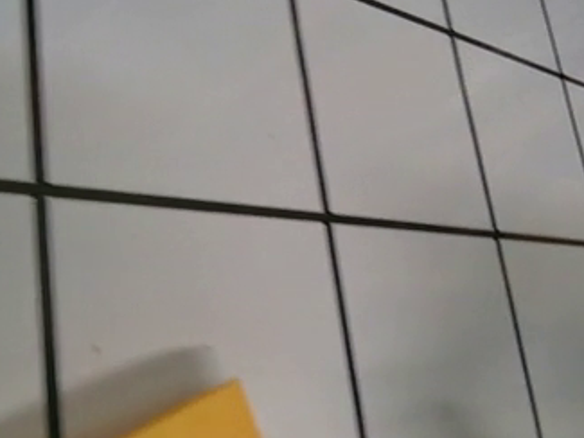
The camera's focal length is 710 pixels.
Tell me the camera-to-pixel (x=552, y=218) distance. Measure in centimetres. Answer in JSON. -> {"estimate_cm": 34.5}
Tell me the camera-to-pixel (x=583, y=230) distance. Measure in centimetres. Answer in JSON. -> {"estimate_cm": 36.1}
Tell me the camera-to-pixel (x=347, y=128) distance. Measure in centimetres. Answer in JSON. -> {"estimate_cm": 26.8}
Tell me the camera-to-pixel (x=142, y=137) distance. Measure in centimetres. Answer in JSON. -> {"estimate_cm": 20.9}
